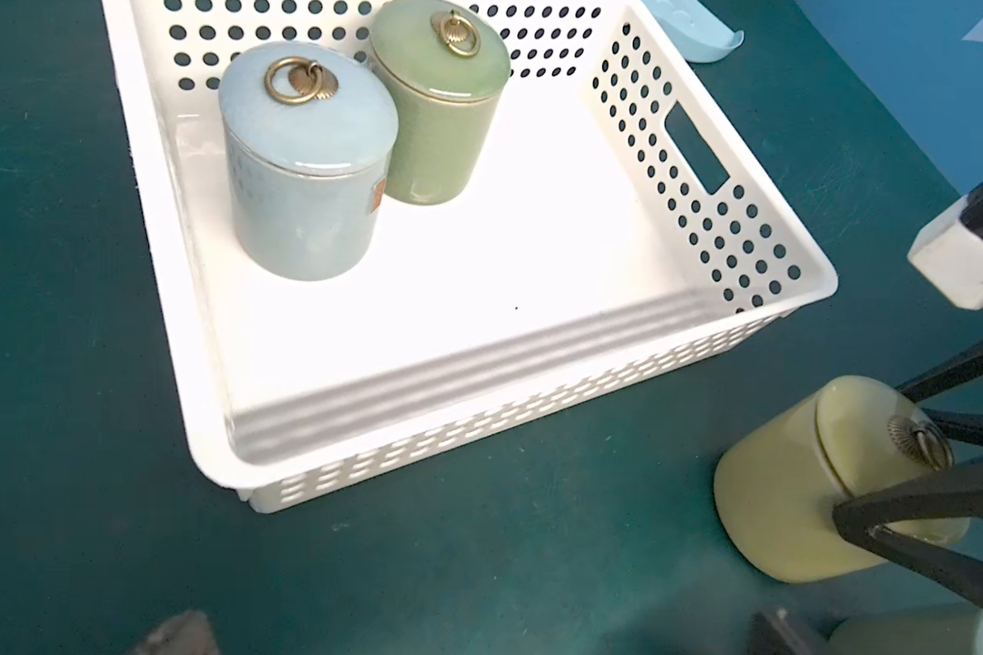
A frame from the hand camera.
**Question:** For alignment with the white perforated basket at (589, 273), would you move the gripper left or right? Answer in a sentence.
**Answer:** With respect to the fingers, the white perforated basket at (589, 273) is located on the right.

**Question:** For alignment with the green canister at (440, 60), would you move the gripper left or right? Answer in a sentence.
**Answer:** With respect to the fingers, the green canister at (440, 60) is located on the left.

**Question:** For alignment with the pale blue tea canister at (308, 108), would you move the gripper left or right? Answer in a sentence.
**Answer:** With respect to the fingers, the pale blue tea canister at (308, 108) is located on the left.

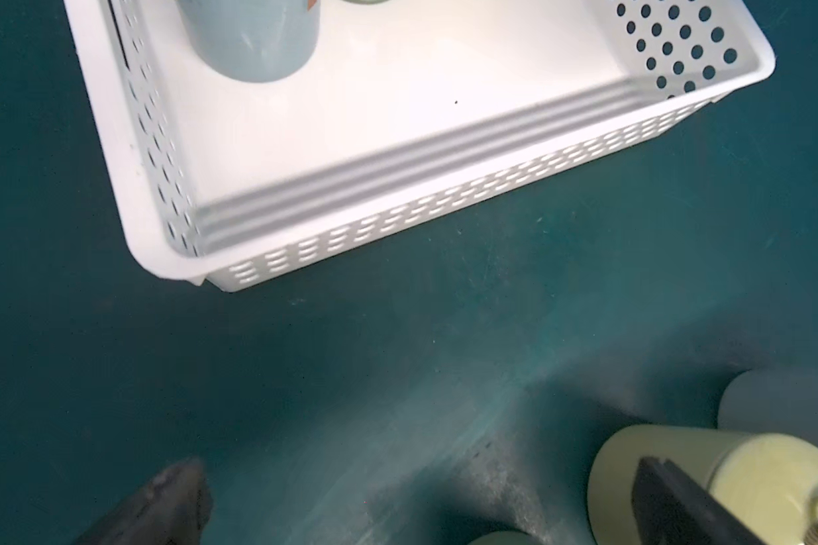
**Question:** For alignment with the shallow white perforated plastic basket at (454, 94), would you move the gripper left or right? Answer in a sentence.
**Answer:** With respect to the fingers, the shallow white perforated plastic basket at (454, 94) is located on the right.

